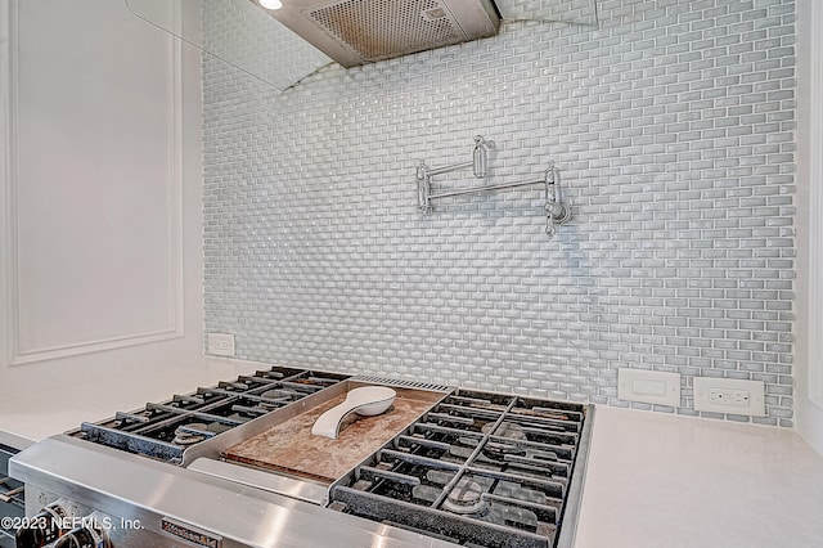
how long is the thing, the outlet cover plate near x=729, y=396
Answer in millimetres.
Around 114 millimetres, longest side.

